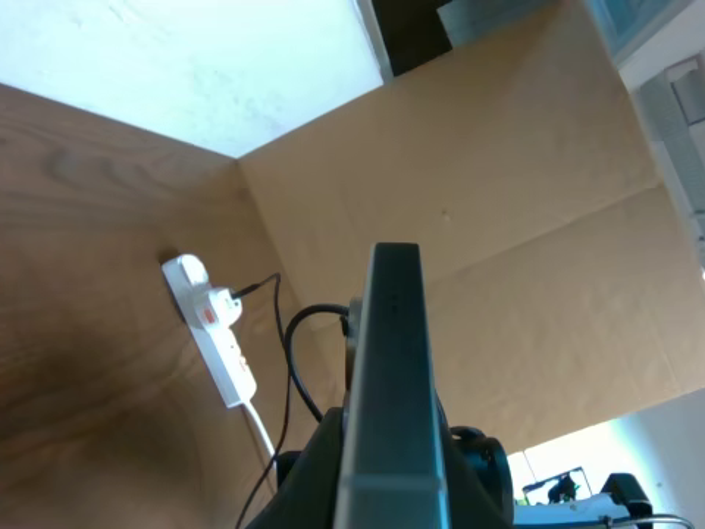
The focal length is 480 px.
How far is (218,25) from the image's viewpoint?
53.5 centimetres

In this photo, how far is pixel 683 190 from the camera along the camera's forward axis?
9.452 feet

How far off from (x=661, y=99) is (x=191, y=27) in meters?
3.168

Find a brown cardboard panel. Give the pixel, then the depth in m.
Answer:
[500,221], 0.932 m

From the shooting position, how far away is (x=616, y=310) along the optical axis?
0.896m

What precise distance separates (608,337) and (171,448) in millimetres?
799

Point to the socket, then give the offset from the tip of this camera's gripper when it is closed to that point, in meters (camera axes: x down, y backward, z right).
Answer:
(213, 331), offset (0.052, -0.529, -0.182)

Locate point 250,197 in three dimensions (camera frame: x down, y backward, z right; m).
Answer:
(-0.142, -1.034, -0.215)

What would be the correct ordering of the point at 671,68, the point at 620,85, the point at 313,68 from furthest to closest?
the point at 671,68, the point at 620,85, the point at 313,68

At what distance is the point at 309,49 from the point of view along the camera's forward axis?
68.3cm

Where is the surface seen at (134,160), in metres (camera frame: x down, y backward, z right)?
(-0.141, -0.669, -0.295)

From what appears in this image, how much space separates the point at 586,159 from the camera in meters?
0.886

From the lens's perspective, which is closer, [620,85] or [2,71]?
[2,71]

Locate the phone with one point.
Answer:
(395, 369)

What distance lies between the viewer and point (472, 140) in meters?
0.933

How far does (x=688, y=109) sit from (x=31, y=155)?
326.2 cm

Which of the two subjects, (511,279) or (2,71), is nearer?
(2,71)

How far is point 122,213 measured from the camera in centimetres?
59.6

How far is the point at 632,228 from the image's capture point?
87.7 centimetres

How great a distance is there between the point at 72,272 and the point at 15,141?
13.9cm
